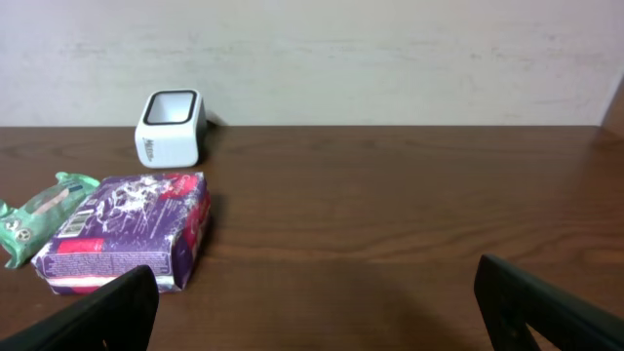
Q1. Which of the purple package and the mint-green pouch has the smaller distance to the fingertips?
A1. The purple package is closer.

